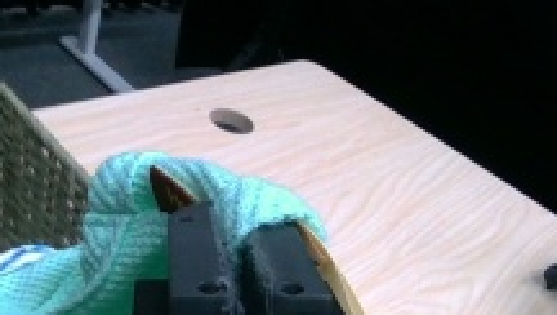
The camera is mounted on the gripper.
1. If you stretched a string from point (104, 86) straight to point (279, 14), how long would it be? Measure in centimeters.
Around 65.6 cm, point to point.
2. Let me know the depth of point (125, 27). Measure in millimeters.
Approximately 2415 mm.
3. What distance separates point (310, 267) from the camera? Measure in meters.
Roughly 0.090 m.
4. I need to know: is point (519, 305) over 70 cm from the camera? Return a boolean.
False
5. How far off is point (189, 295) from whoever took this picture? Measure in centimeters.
About 7.7 cm.
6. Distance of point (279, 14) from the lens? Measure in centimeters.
Point (279, 14) sits about 181.3 cm away.
